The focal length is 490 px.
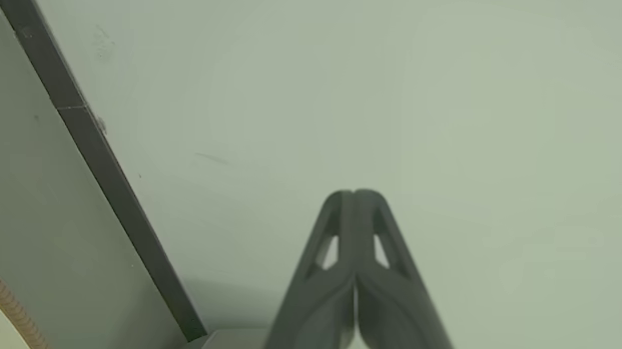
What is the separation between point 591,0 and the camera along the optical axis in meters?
0.451

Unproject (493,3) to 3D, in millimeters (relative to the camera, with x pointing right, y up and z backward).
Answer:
(188, 176, -478)

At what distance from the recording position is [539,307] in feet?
2.341

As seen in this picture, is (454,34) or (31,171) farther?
(31,171)

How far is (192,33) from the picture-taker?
1.871ft

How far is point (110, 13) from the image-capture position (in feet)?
1.892

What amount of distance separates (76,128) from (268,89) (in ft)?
0.914

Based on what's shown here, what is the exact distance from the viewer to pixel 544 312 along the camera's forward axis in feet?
2.350

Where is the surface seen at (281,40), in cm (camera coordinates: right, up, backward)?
(-3.2, 15.2, -55.3)

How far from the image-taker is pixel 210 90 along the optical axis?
61.2cm

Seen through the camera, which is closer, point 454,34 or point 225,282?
point 454,34

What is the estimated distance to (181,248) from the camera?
2.610 feet

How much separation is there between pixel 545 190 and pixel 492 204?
68mm

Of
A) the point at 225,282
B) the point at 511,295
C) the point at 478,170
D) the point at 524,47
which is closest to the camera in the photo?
the point at 524,47

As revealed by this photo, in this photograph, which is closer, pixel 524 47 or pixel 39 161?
pixel 524 47

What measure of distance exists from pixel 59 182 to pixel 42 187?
0.088ft

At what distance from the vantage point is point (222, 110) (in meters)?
0.625

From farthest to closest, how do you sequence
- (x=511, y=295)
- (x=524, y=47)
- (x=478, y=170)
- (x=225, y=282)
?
(x=225, y=282) > (x=511, y=295) > (x=478, y=170) > (x=524, y=47)

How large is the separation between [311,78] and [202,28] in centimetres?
13.5

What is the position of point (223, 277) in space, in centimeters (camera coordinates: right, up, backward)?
(-13.5, -16.4, -81.7)

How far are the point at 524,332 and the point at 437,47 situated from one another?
491 millimetres

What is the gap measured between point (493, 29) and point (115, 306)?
64.2 cm

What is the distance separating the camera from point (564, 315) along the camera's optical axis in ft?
2.336
